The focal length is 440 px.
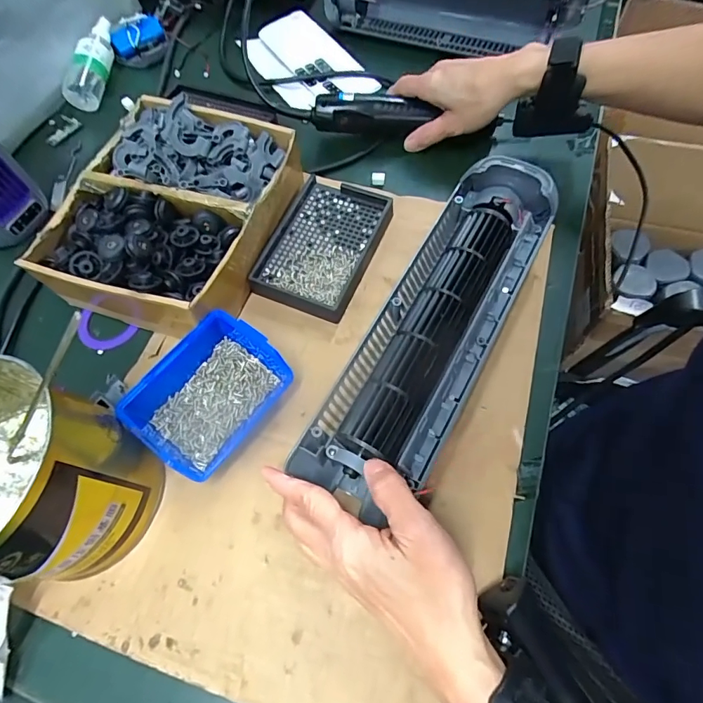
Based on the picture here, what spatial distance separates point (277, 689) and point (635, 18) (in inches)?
55.02

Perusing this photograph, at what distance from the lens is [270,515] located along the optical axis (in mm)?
322

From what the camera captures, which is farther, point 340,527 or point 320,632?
point 320,632

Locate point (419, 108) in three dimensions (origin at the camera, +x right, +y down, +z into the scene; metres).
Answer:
(0.072, -0.259, 0.460)

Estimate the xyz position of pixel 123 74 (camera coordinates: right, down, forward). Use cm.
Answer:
(-30.4, -37.0, 57.0)

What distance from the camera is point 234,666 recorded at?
11.22 inches

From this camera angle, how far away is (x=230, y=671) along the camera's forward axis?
28.4cm

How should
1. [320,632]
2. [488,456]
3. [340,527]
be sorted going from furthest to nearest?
[488,456], [320,632], [340,527]

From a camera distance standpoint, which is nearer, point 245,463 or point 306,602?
point 306,602

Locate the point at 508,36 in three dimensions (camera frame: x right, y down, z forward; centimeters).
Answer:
(19.8, -39.8, 54.6)

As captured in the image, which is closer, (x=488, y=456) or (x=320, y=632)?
(x=320, y=632)

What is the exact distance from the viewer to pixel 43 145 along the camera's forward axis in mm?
516

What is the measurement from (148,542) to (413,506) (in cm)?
20.1

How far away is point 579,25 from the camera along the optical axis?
0.532m

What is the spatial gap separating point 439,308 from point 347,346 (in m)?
0.093

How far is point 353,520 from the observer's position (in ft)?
0.853

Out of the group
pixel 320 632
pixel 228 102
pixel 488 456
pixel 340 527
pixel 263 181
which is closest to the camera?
pixel 340 527

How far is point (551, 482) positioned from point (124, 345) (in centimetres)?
39.2

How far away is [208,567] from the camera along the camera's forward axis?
0.309 m

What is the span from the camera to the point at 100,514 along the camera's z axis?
27.1 centimetres

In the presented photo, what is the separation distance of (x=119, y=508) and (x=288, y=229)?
0.274m

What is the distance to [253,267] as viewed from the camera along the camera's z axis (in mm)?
399

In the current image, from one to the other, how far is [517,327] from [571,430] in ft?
0.314
